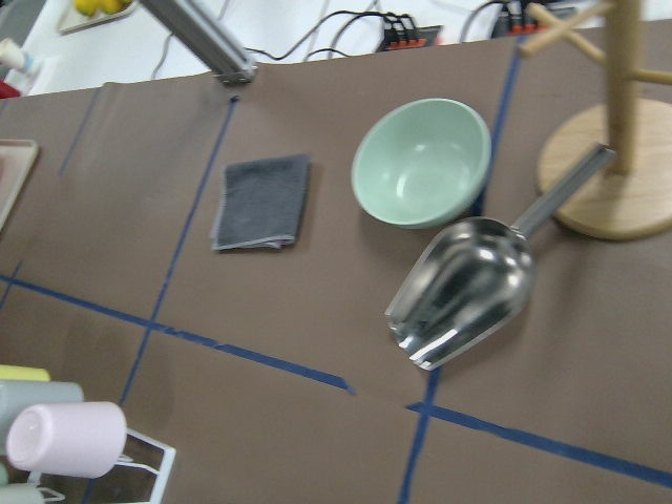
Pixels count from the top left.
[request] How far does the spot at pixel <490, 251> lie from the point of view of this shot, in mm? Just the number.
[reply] 407
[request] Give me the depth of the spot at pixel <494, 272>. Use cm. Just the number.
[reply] 40.4
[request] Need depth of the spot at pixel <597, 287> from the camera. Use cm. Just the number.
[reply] 40.0
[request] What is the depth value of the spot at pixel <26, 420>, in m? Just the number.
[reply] 0.452
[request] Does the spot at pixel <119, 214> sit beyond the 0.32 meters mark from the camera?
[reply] yep
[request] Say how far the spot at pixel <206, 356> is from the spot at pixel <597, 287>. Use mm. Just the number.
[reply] 423
